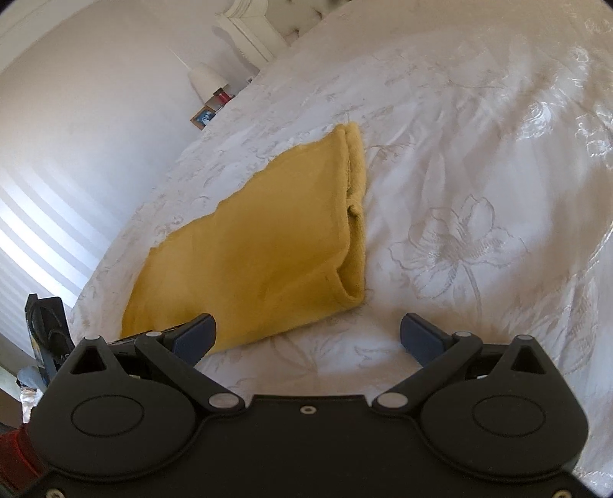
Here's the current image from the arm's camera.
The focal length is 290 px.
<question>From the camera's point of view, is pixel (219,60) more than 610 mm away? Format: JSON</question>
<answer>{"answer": true}</answer>
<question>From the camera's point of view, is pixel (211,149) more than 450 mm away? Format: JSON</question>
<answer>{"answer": true}</answer>
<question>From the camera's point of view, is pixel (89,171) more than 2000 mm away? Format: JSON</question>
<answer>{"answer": false}</answer>
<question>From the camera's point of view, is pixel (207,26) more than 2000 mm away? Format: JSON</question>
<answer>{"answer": false}</answer>
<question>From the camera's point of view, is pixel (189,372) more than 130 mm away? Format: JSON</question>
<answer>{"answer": false}</answer>
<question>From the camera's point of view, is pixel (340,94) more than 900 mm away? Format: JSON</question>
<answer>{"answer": false}</answer>
